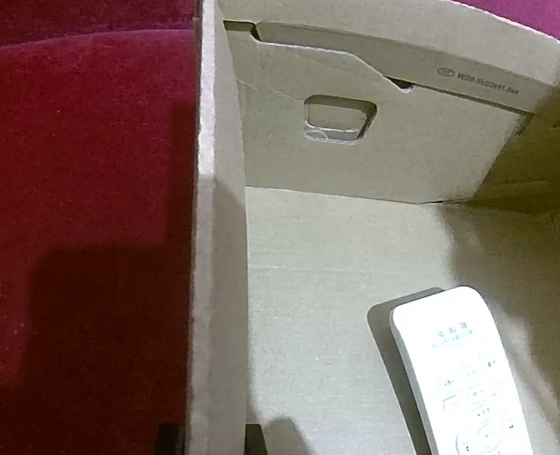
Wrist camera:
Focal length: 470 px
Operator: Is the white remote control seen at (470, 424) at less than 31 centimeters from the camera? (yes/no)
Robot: yes
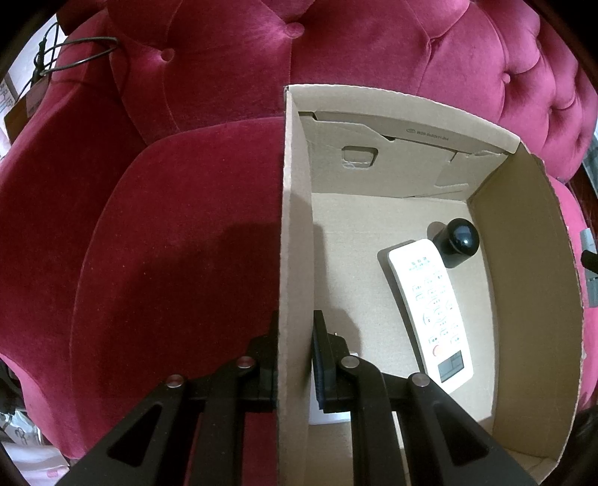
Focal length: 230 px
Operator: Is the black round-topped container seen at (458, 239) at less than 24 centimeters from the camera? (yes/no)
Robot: yes
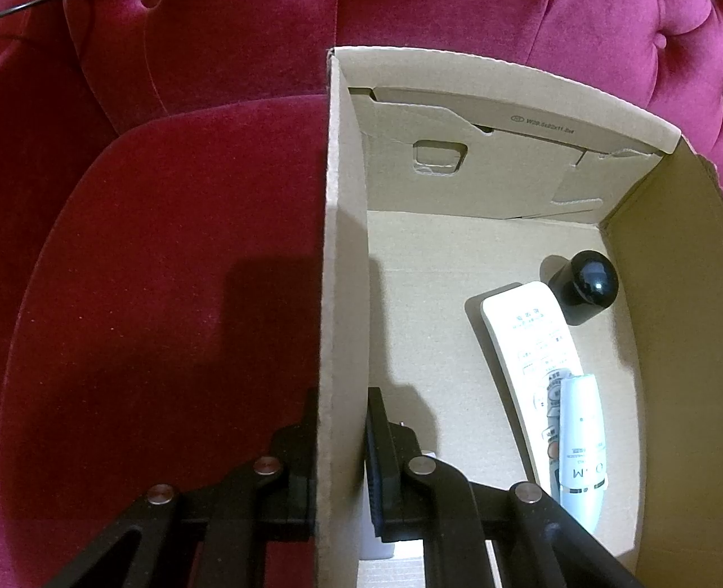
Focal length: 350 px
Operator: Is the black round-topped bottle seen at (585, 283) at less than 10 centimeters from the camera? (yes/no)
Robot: no
